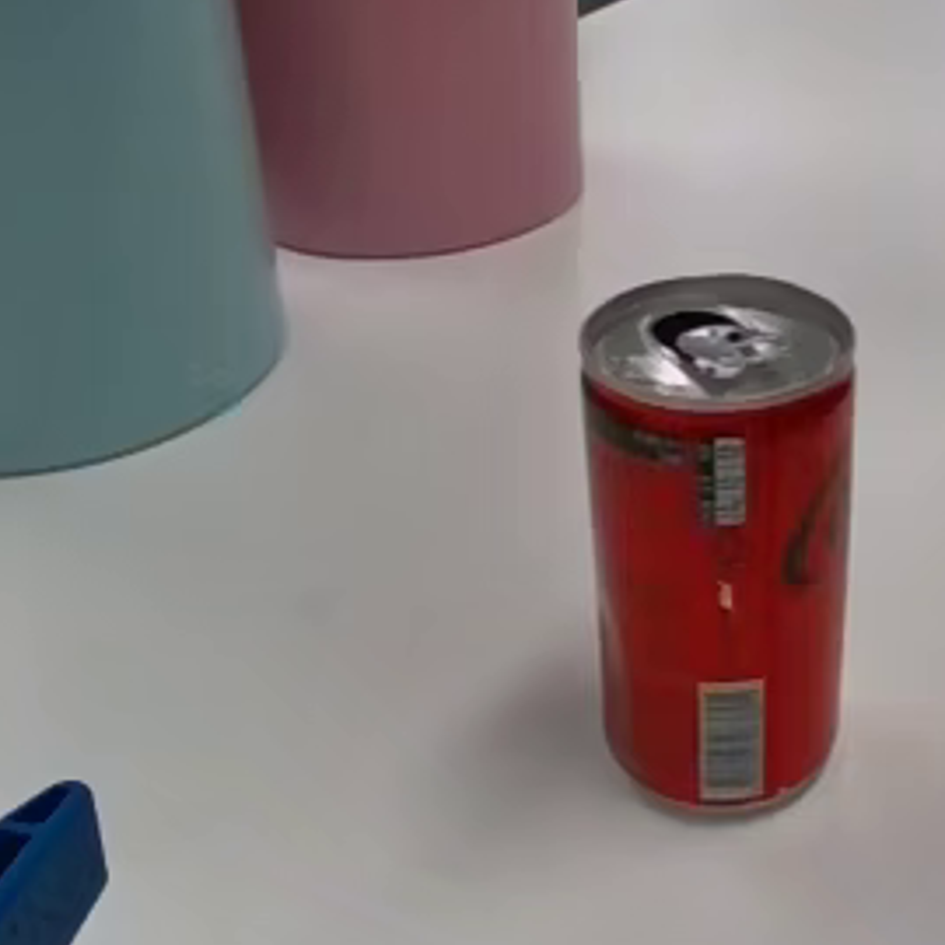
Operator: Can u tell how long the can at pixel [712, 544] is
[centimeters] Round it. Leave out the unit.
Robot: 11
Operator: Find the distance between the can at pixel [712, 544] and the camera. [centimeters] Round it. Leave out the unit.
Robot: 25
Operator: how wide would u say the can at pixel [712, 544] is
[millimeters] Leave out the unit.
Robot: 49
